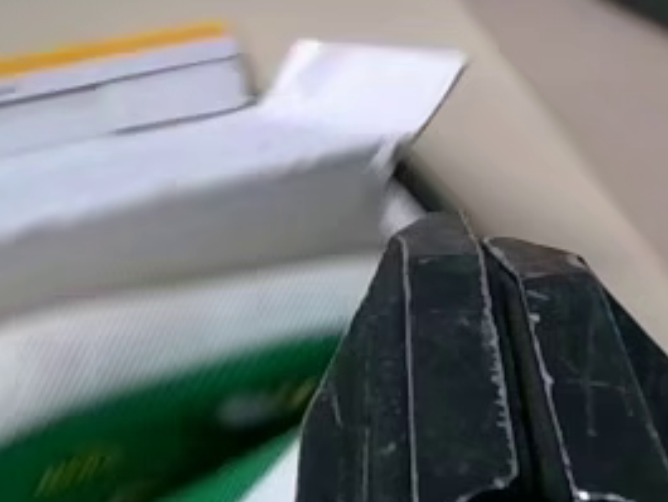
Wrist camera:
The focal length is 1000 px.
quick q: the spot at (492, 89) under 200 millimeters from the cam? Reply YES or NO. NO
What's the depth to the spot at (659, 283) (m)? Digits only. 0.31
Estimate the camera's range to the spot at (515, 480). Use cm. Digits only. 6
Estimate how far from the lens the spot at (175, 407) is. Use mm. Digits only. 207
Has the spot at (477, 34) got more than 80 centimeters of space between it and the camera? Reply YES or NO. NO
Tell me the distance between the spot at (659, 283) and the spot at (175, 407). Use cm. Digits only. 17
